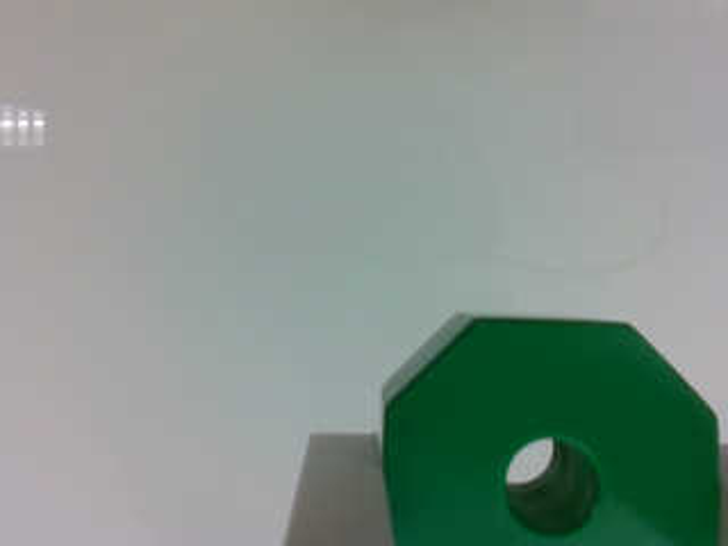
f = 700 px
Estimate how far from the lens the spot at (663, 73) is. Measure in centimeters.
About 32.7 cm.

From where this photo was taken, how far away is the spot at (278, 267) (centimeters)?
Maybe 32.9 cm.

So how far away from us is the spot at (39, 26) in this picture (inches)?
12.8 in, roughly.

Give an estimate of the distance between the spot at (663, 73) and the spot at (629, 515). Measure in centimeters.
Approximately 27.3 cm.

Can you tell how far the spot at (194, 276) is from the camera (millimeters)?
It's roughly 329 mm from the lens.

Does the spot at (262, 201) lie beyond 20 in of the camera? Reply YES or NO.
NO

